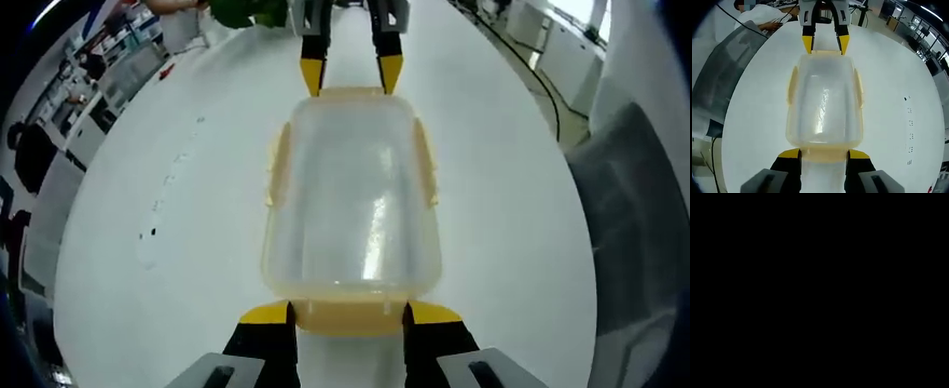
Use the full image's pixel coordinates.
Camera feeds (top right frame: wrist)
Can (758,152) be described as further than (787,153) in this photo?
Yes

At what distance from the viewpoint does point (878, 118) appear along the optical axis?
0.642 feet

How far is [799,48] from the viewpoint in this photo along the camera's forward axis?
0.295 metres

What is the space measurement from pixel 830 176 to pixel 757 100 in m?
0.249

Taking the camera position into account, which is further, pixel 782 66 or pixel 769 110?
pixel 782 66

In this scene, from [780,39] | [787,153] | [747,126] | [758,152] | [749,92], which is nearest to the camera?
[787,153]

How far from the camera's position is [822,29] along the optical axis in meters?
0.370

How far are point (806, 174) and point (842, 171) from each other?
0.075 metres

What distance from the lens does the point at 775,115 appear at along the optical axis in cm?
19.4

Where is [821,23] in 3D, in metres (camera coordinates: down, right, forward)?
(-0.406, 0.005, 0.410)

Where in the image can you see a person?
(763,13)

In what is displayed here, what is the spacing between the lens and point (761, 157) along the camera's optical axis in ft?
0.488

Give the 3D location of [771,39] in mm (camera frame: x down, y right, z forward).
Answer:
(-269, -226, 341)

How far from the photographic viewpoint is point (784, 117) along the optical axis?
7.56 inches

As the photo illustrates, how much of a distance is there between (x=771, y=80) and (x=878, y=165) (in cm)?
35.3

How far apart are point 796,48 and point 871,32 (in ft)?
1.522

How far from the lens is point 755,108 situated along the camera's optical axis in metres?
0.198

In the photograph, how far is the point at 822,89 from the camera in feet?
0.717

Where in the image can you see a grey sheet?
(720, 74)
